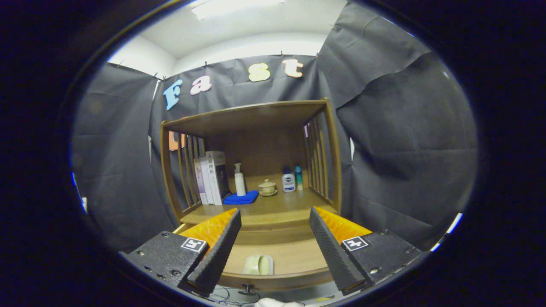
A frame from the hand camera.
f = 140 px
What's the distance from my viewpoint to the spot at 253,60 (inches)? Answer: Approx. 41.0 inches.
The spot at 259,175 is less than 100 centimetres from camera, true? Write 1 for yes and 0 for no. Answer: 1
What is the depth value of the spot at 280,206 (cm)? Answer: Approx. 48.6 centimetres.
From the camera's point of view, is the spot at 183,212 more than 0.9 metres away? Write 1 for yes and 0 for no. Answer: 0
